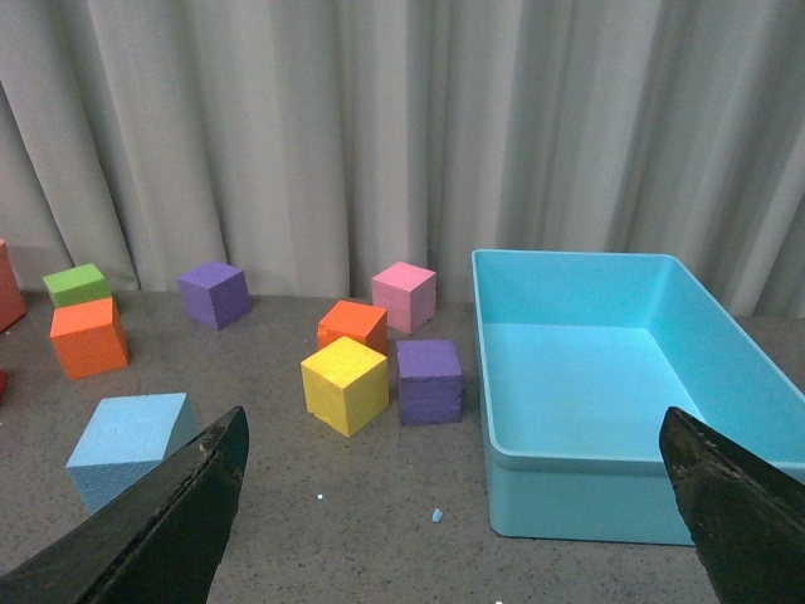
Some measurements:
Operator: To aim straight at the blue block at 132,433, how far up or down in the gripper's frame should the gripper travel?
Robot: Down: 17.4 cm
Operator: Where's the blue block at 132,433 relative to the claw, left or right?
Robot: Left
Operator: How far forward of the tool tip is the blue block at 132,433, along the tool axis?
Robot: About 17.4 cm
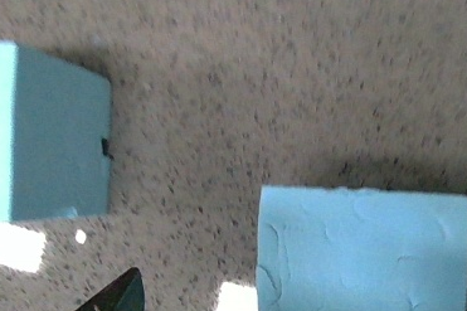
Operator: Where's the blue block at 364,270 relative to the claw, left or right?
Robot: Right
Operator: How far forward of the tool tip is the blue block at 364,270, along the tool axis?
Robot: About 3.0 cm
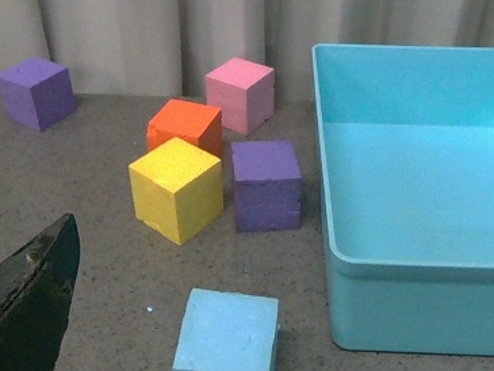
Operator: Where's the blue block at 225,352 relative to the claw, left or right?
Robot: Left
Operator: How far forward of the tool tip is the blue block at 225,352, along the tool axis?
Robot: About 13.1 cm
